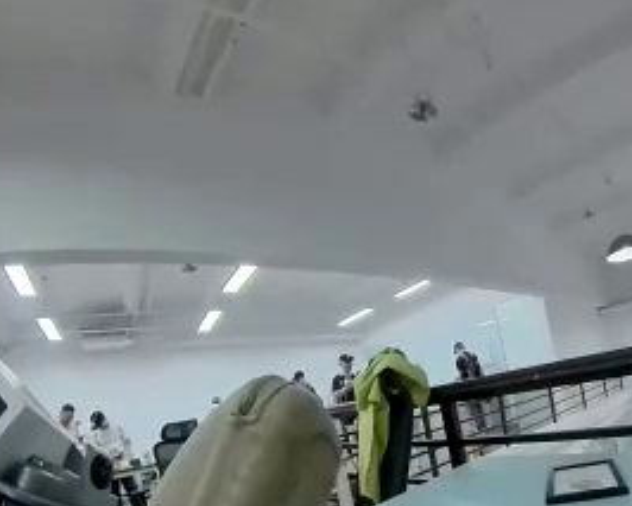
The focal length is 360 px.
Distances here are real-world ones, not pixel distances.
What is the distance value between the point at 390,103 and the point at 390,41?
644 millimetres

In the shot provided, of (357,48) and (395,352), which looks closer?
(395,352)

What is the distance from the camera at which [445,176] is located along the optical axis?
4.086 meters

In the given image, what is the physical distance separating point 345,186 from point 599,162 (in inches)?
119.85

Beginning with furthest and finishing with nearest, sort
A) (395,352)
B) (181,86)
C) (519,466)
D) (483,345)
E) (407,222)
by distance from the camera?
(483,345) > (407,222) > (181,86) > (395,352) > (519,466)

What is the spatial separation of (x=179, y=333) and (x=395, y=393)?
5.367 m

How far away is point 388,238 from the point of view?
3.751 metres

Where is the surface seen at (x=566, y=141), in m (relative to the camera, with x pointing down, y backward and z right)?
(-1.468, -3.511, 2.647)

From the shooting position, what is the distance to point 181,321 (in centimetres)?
597.7

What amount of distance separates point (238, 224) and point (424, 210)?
1949 millimetres

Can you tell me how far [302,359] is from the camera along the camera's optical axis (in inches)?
238.30

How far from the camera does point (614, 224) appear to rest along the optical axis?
13.760 ft

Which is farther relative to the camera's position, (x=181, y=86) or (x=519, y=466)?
(x=181, y=86)

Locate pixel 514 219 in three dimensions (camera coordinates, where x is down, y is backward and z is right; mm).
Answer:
(-580, -4448, 2571)

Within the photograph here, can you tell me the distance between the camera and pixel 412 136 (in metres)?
3.814

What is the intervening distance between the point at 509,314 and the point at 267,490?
5841 mm

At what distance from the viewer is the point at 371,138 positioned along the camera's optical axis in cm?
376.6

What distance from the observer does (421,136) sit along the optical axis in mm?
3813

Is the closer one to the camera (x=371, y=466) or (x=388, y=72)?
(x=371, y=466)

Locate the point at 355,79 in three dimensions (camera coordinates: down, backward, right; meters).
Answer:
(-1.503, -3.221, 0.256)

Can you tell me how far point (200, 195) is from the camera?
3.049 meters

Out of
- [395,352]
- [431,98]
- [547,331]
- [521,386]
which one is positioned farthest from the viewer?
[547,331]

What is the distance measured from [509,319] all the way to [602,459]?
5134 mm
